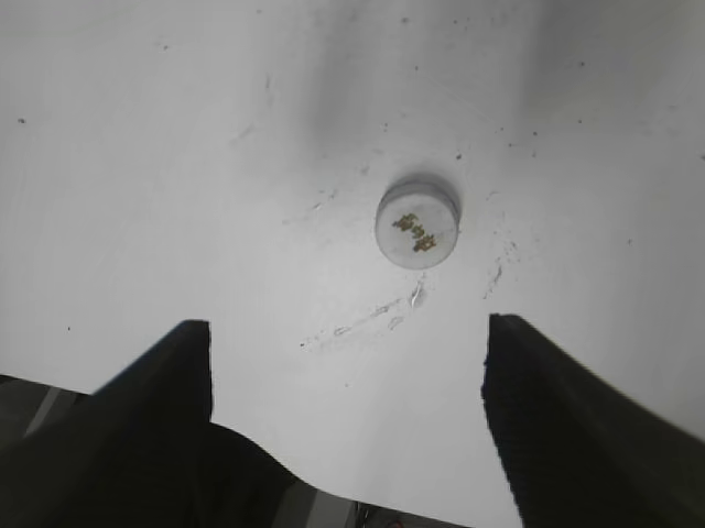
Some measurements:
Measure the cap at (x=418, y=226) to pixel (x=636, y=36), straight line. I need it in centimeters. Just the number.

8.6

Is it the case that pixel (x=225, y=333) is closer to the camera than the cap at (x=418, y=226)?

No

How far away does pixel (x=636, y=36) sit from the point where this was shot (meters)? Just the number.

0.162

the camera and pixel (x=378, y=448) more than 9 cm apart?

Yes

